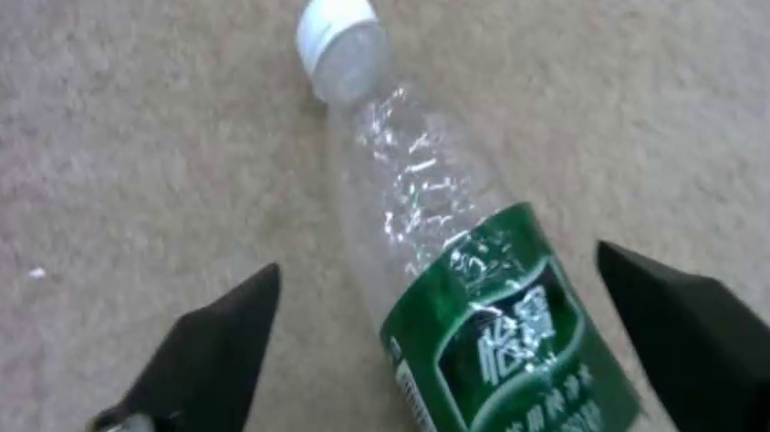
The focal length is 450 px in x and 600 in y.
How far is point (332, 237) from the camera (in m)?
0.174
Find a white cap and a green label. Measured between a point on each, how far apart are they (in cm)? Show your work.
White cap: pixel (339, 6), depth ≈ 16.2 cm
Green label: pixel (522, 401), depth ≈ 10.8 cm
Difference across the image ≈ 10.5 cm
Depth difference = 16.2 - 10.8 = 5.4 cm
Distance = √(difference across the image² + depth difference²) = √(10.5² + 5.4²) = 11.8 cm
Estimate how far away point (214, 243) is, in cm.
16.4
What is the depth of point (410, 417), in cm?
15.7
